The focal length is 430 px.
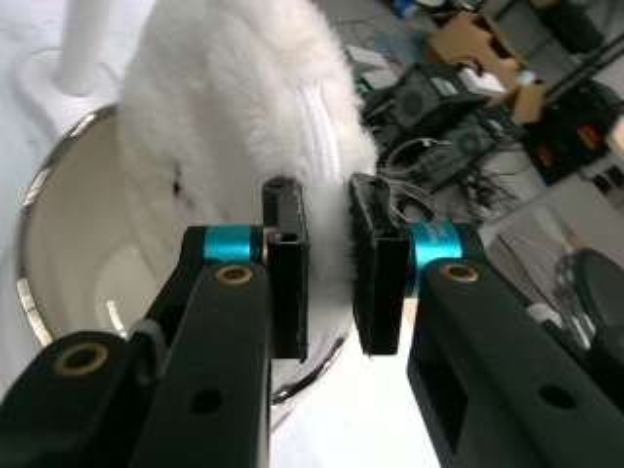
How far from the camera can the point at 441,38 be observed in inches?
96.04

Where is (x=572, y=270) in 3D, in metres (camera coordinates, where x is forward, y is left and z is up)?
(0.875, -0.521, -0.072)

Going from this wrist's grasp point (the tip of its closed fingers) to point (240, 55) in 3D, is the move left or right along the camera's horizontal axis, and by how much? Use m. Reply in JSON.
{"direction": "left", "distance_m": 0.022}

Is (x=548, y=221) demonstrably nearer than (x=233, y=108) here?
No

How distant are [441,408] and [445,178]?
1622mm

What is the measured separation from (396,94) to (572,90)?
4.554 ft

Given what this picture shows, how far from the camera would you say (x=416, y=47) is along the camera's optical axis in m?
2.419

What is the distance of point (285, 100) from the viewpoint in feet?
0.359

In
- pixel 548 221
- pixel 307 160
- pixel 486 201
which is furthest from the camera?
pixel 548 221

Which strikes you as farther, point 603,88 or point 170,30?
point 603,88

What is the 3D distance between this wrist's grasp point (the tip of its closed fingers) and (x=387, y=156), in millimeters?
1492

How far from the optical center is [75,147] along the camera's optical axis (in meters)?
0.151

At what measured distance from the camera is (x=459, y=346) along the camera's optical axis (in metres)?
0.062

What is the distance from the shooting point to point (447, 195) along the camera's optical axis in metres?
1.780

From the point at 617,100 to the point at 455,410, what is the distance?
2761mm

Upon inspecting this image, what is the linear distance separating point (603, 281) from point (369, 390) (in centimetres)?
82.3

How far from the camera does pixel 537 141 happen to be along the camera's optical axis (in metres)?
2.443

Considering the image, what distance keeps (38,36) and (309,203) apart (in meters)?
0.260

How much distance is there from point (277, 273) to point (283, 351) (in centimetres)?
1.9

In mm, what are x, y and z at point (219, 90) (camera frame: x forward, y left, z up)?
(119, 26, 41)

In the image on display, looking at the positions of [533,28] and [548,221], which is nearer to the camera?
[548,221]

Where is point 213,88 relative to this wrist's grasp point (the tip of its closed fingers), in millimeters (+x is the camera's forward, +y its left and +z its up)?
(9, 31, 49)

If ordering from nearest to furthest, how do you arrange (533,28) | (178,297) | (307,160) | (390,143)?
(178,297), (307,160), (390,143), (533,28)

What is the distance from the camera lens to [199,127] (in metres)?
0.132

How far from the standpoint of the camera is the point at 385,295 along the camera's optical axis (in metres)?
0.090

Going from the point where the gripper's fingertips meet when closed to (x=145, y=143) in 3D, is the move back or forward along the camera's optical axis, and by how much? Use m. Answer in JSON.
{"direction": "forward", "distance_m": 0.037}

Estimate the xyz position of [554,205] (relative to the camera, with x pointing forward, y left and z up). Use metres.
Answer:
(1.586, -0.881, 0.103)
